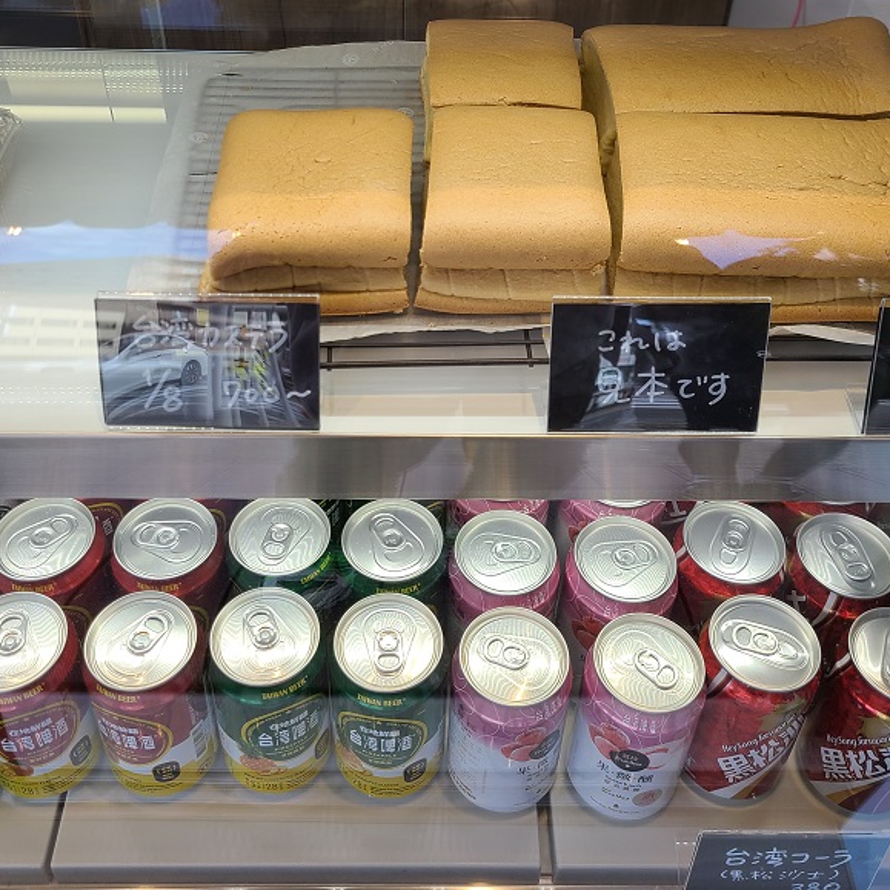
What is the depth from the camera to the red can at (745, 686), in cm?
66.5
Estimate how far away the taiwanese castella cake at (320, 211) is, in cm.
59.8
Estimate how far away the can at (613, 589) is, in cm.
70.2
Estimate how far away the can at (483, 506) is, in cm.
75.6
